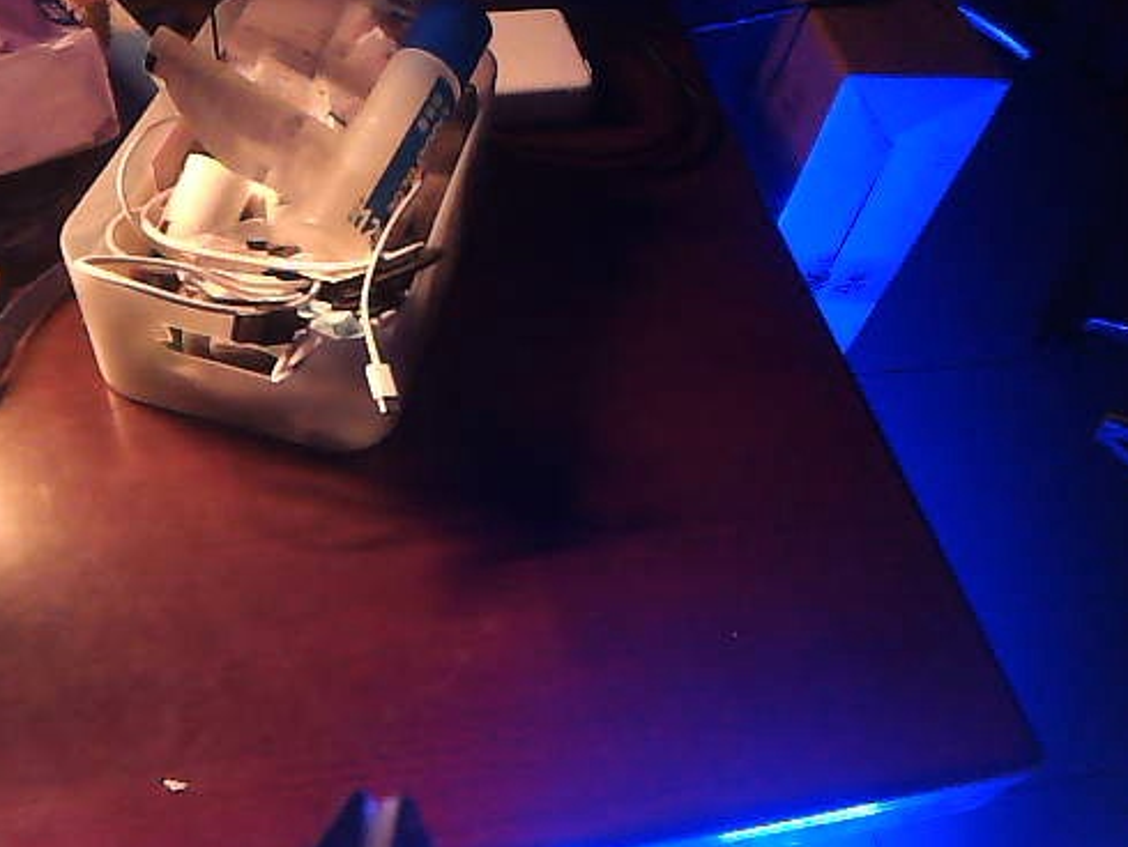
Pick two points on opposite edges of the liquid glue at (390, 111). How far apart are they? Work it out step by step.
Physical size: about 3.7 cm
Edge pixels: (366, 97), (431, 136)
Apparent size = sqrt((431 - 366)^2 + (136 - 97)^2) = 76 px
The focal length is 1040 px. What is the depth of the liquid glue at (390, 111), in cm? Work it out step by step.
Distance from the camera = focal length * physical size / apparent size = 1040 * 3.7 / 76 = 50.6 cm
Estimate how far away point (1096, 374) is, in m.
1.66
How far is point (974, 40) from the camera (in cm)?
69.8
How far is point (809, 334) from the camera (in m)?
0.57
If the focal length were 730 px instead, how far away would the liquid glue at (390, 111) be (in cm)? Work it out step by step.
Distance from the camera = focal length * physical size / apparent size = 730 * 3.7 / 76 = 35.5 cm
